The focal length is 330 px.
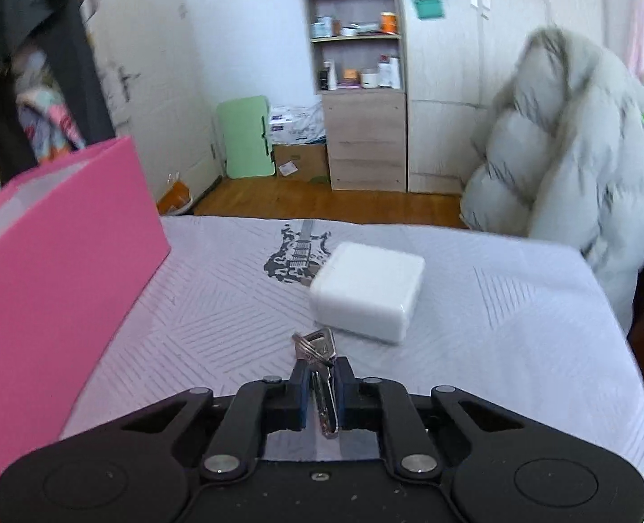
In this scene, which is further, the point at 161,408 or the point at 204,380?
the point at 204,380

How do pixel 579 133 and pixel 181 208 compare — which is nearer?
pixel 579 133

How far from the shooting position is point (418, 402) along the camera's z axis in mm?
87

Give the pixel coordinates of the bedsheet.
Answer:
(481, 362)

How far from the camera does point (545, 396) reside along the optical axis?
0.13 m

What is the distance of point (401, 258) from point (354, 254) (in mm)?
27

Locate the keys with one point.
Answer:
(322, 376)

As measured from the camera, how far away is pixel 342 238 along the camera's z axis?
25.8 centimetres

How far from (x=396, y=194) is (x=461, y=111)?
2.025 ft

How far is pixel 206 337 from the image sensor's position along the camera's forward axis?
0.19m

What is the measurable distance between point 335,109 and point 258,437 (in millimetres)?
1834

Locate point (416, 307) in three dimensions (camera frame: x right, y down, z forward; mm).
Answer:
(57, 27, 194)

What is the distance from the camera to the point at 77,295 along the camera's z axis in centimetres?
16.1

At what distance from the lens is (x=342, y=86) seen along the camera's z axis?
1650 mm

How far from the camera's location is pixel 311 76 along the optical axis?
1814 millimetres

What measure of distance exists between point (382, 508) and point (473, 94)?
1.81m

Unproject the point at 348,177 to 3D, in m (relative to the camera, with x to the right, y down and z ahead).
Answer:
(0.155, -0.493, 1.909)

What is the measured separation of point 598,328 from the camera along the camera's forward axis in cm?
16.0

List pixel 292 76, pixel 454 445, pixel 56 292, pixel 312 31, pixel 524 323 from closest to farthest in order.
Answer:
pixel 454 445
pixel 56 292
pixel 524 323
pixel 312 31
pixel 292 76
